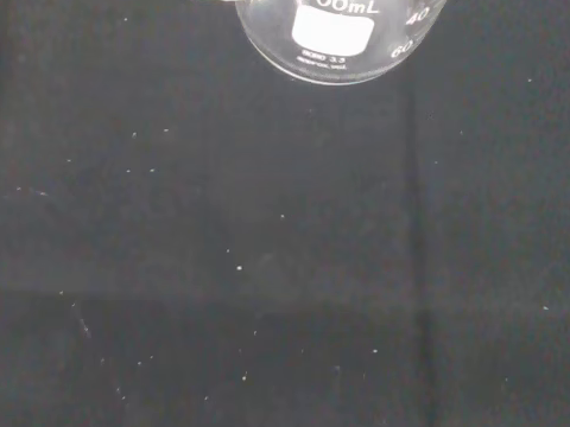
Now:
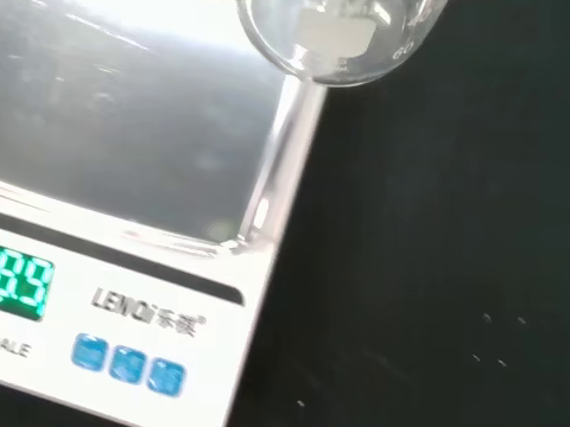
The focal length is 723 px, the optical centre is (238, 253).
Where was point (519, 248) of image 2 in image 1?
[154, 66]
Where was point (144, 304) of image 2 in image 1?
out of view
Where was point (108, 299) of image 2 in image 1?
out of view
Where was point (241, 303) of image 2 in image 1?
out of view
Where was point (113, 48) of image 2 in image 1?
out of view
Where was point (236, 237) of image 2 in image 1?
out of view
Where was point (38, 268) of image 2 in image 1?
out of view
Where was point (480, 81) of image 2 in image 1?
out of view
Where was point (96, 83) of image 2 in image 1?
out of view
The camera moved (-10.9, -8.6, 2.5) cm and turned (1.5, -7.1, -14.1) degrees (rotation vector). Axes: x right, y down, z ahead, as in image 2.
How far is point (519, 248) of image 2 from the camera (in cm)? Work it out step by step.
Same point in image 1: (154, 66)
Lens distortion: small
Without the rotation = (154, 66) rotated by (-1.5, 7.1, 14.1) degrees = (289, 83)
Disparity in x = 289 - 519 = -230 px
Pixels from centre = 289 - 238 = 51 px
Depth = (focal length * move right - pixels from centre * move ahead) / disparity = (723 * (-10.9) - 51 * 2.5) / (-230) = (-7880.7 - 127.5) / (-230) = -8008.2 / (-230) = 34.8 cm
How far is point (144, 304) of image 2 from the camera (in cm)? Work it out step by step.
Same point in image 1: out of view, so can't triangulate
Depth: about 28.8 cm
